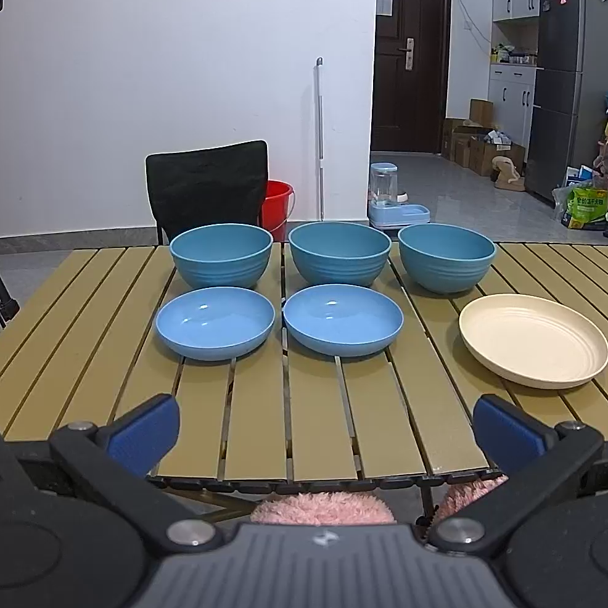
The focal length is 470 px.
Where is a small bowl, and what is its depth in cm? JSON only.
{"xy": [324, 261], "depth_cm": 62.5}
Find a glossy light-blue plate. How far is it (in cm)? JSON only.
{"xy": [335, 320], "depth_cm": 58.8}
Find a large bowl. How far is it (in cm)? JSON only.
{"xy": [208, 264], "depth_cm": 60.6}
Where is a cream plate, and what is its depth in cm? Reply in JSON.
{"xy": [537, 342], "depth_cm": 54.4}
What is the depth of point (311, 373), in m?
0.51
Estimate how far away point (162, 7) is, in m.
1.63
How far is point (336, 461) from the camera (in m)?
0.39
